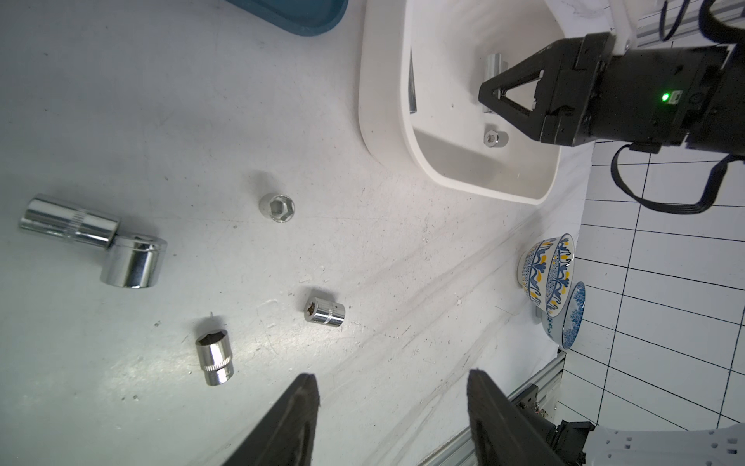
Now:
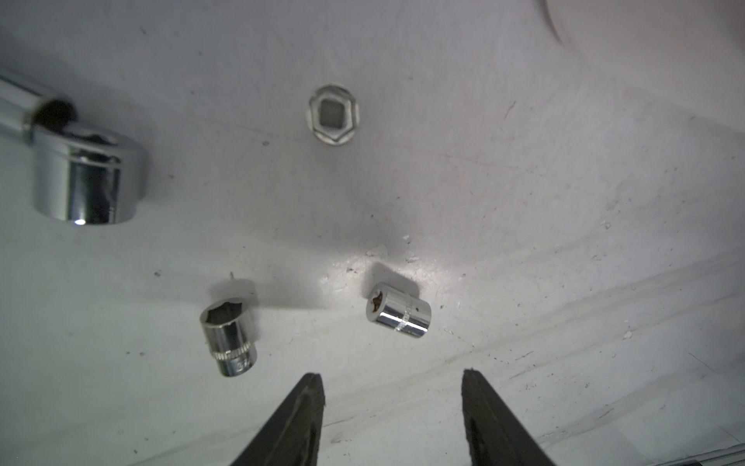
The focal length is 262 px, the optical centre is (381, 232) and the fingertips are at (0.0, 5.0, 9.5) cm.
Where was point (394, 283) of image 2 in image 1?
[320, 296]
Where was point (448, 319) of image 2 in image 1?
[355, 315]
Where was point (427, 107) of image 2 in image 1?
[322, 196]
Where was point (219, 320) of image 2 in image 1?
[210, 341]
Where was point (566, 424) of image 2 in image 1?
[446, 376]
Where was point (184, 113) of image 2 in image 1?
[186, 217]
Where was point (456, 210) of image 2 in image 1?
[346, 246]
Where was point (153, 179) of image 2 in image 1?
[164, 258]
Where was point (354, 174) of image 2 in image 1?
[288, 235]
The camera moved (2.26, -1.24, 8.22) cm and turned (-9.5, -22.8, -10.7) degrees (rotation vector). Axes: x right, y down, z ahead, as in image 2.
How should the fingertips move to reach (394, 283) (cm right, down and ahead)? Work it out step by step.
Same point in image 1: (320, 296)
Lens distortion: small, but non-square pixels can throw off triangulation
Estimated depth ≈ 12.3 cm
Right of the camera = (x - centre x) * depth / focal length = (394 - 381) * 12.3 / 262 = 0.6 cm
Down from the camera = (y - centre y) * depth / focal length = (283 - 232) * 12.3 / 262 = 2.4 cm
From the fingertips = (right, down, depth) - fingertips = (0.6, 2.4, 12.3) - (0.0, 5.0, 9.5) = (0.6, -2.6, 2.8) cm
Would the fingertips close on that exact spot? no
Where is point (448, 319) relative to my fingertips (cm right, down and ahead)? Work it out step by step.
Same point in image 1: (355, 315)
Lens distortion: small
With the camera's turn undone = (355, 315) rotated by (9.5, 22.8, 10.7) degrees = (449, 274)
Parallax in y = 274 - 319 = -45 px
Pixels from centre = 274 - 232 = 42 px
Depth = (focal length * move down - pixels from centre * move ahead) / parallax = (262 * (-1.24) - 42 * 8.22) / (-45) = (-324.88 - 345.24) / (-45) = -670.12 / (-45) = 14.9 cm
Right of the camera ≈ 3.8 cm
Down from the camera ≈ 4.6 cm
From the fingertips = (right, down, depth) - fingertips = (3.8, 4.6, 14.9) - (0.0, 5.0, 9.5) = (3.8, -0.4, 5.4) cm
Would the fingertips close on that exact spot? no
